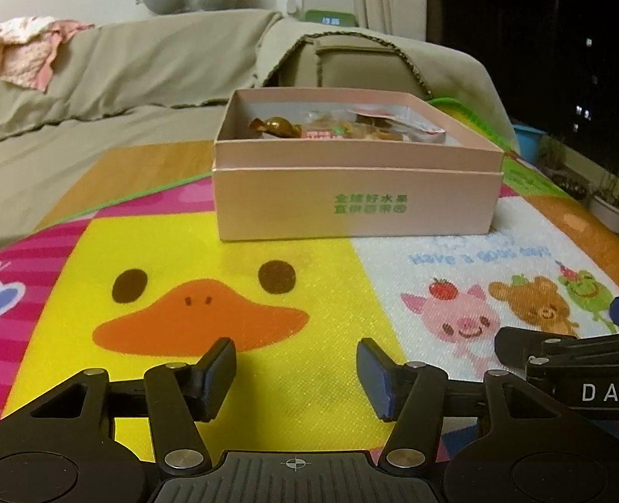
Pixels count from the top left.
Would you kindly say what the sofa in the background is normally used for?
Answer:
Sitting or lounging on
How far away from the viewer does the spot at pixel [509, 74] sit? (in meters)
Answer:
2.553 meters.
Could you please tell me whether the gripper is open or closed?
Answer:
The gripper is open, with a clear gap between its two fingers.
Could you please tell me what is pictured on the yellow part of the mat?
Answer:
It shows a simple cartoon duck face with dark eyes and an orange bill.
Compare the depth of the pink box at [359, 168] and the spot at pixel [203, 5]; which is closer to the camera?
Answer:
The pink box at [359, 168].
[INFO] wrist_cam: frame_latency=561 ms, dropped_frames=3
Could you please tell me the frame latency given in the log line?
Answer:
561 ms
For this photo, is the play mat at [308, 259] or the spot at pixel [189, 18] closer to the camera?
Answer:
The play mat at [308, 259].
